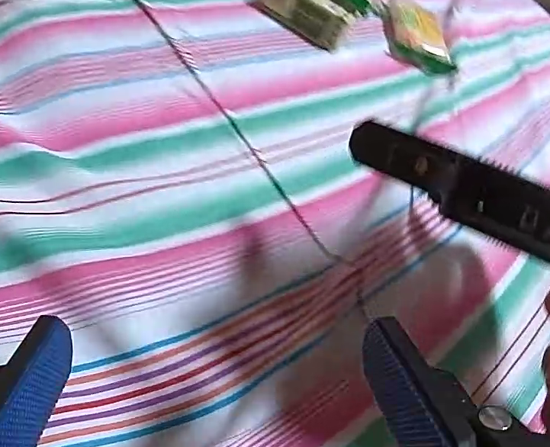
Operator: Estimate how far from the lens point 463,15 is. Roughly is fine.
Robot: Point 463,15 sits about 18 inches away.
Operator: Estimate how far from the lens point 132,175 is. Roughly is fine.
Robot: Point 132,175 sits about 8 inches away.
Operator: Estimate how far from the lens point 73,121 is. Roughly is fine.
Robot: Point 73,121 sits about 9 inches away.
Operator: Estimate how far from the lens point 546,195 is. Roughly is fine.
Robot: Point 546,195 sits about 4 inches away.
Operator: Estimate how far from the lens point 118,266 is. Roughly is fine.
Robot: Point 118,266 sits about 7 inches away.
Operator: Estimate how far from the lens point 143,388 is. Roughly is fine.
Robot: Point 143,388 sits about 6 inches away.
